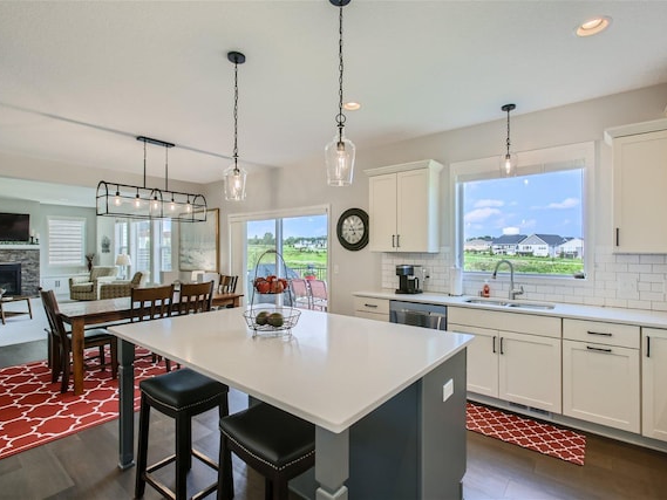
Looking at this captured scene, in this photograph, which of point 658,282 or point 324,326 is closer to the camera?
point 324,326

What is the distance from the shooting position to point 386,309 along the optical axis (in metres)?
3.70

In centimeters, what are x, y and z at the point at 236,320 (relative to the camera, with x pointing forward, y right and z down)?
(246, -67, 49)

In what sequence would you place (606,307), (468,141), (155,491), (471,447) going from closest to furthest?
(155,491), (471,447), (606,307), (468,141)

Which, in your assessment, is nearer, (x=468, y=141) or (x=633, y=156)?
(x=633, y=156)

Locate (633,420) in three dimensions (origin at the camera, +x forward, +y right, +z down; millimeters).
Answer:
(2396, 2072, 1180)

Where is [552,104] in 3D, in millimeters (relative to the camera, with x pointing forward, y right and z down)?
(3102, 1952, -1292)

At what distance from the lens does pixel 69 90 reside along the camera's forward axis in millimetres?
2881

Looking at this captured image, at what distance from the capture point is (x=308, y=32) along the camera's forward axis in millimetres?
2111

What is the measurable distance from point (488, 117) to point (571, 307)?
1.91m

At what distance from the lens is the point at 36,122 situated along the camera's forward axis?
3555mm

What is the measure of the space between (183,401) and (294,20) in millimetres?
2157

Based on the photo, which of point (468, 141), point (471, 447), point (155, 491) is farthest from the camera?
point (468, 141)

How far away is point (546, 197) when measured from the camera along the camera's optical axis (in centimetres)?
333

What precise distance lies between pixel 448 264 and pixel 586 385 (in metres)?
1.65

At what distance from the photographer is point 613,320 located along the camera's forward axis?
2447mm

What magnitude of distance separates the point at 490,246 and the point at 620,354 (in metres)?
1.50

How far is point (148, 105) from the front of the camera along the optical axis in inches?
126

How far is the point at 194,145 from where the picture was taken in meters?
4.44

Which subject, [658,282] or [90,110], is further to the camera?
[90,110]

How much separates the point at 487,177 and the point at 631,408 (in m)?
2.25

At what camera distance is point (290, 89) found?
287cm

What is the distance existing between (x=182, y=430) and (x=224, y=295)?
311 centimetres
